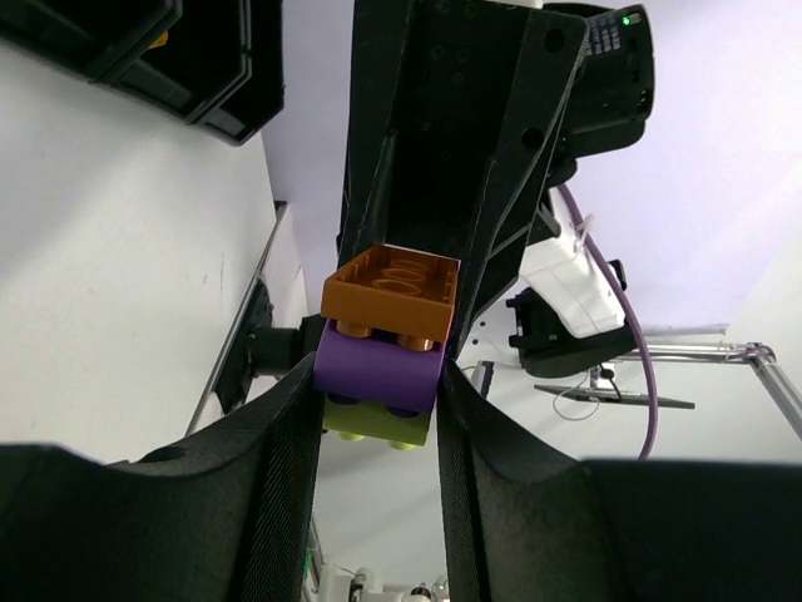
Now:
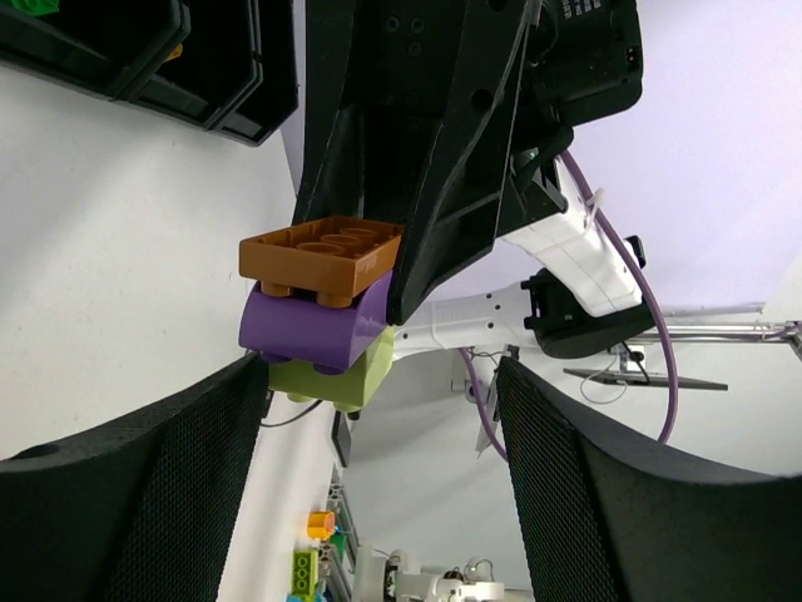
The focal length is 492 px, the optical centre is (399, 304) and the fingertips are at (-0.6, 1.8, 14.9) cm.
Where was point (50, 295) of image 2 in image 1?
[14, 289]
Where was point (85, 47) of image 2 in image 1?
[66, 20]
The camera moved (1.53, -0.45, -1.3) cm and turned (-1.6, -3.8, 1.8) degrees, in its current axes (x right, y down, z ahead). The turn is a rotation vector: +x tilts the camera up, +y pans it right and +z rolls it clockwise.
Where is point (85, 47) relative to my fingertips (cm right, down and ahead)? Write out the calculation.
In image 1: (66, 20)
Lens distortion: small
With the camera's turn undone = (66, 20) rotated by (1.6, 3.8, -1.8) degrees = (98, 24)
Parallax in y = 24 - 47 = -23 px
Pixels from centre = 24 - 304 = -280 px
Depth = (focal length × move down - pixels from centre × move ahead) / parallax = (492 × (-0.45) - (-280) × (-1.3)) / (-23) = (-221.4 - 364) / (-23) = -585.4 / (-23) = 25.5 cm
Right of the camera ≈ -16.5 cm
Down from the camera ≈ -13.6 cm
From the fingertips = (right, down, depth) - fingertips = (-16.5, -13.6, 25.5) - (-0.6, 1.8, 14.9) = (-15.9, -15.4, 10.6) cm
Would closing now pinch that exact spot? no
